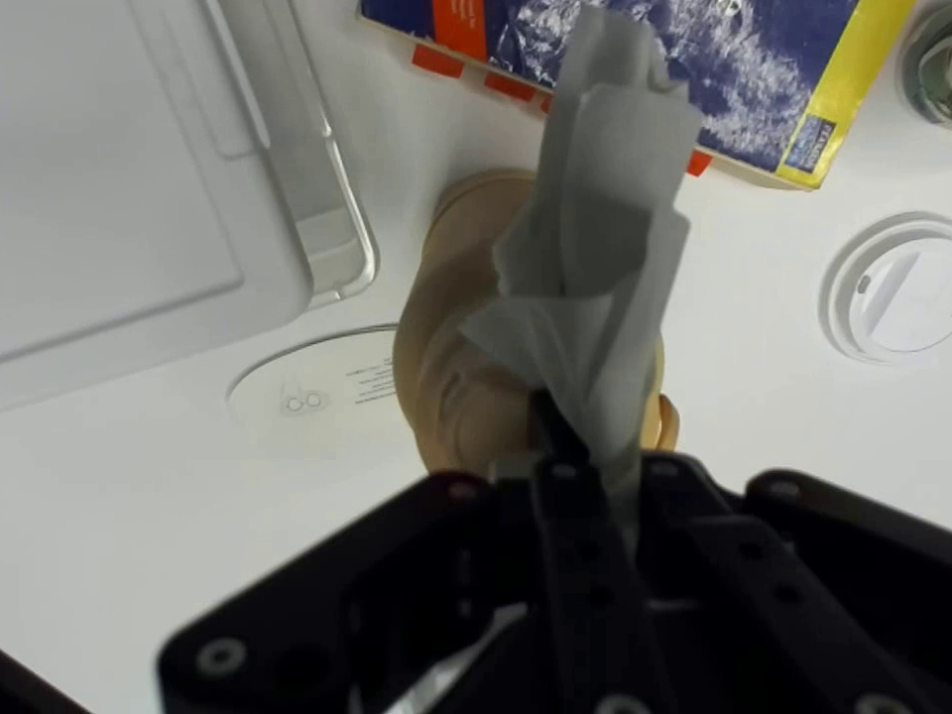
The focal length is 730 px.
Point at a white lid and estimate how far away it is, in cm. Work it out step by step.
Pixel: (904, 276)
Opposite edges: (853, 241), (948, 336)
Apparent size = √((948 − 853)² + (336 − 241)²) = 134 px
True size ≈ 8.0 cm
Depth = focal length × true size ÷ apparent size = 730 × 8.0 ÷ 134 = 43.6 cm
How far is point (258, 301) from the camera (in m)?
0.309
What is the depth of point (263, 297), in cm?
30.8
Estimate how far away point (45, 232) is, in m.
0.302
